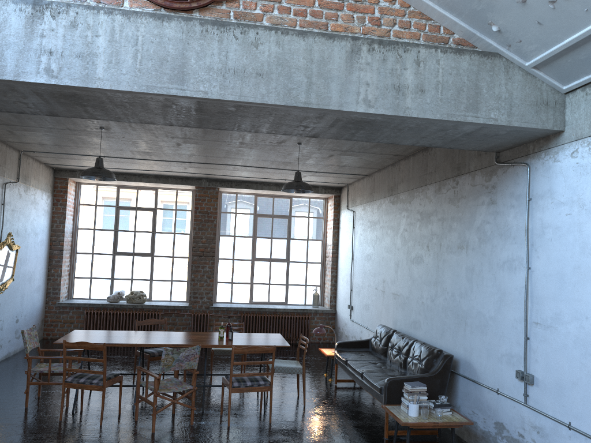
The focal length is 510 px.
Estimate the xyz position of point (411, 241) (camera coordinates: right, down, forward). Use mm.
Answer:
(1859, 329, 8224)

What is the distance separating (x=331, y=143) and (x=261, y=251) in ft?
19.7

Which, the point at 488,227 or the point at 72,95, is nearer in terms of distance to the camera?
the point at 72,95

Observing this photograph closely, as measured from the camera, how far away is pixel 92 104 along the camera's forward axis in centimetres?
456

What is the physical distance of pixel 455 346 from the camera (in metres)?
6.60

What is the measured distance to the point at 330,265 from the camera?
12962 mm

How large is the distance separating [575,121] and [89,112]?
4.46 meters

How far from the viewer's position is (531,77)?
4711 mm

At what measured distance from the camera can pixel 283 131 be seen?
5.26 meters

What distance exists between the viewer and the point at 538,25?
13.6 ft

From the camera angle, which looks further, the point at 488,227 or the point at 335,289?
the point at 335,289

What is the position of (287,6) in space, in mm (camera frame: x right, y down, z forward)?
(-68, -1879, 4473)

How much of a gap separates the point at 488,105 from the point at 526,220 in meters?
1.32

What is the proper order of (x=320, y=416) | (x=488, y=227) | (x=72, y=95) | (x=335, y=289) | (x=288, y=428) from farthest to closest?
(x=335, y=289)
(x=320, y=416)
(x=288, y=428)
(x=488, y=227)
(x=72, y=95)

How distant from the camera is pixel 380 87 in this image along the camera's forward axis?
4463 millimetres

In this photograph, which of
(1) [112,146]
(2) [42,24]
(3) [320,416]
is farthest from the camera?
(1) [112,146]

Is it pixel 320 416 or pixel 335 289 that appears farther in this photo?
pixel 335 289

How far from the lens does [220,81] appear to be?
13.9 ft

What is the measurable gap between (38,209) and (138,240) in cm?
258

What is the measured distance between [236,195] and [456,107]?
9.23 m

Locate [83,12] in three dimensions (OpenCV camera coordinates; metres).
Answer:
(-1.69, -1.67, 4.08)

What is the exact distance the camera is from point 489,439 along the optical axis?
5706 mm

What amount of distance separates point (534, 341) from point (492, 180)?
6.19ft
